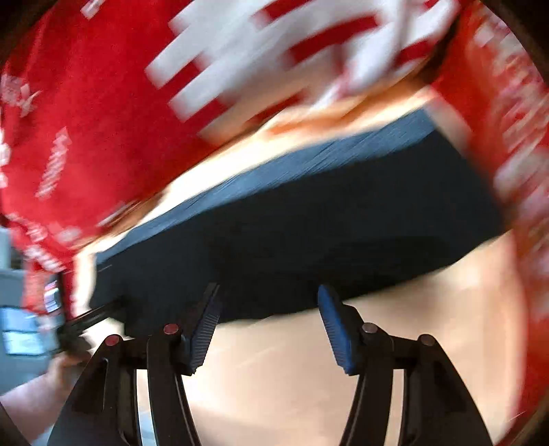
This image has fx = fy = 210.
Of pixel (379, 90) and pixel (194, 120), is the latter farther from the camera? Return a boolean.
True
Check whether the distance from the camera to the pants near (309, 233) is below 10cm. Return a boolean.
False
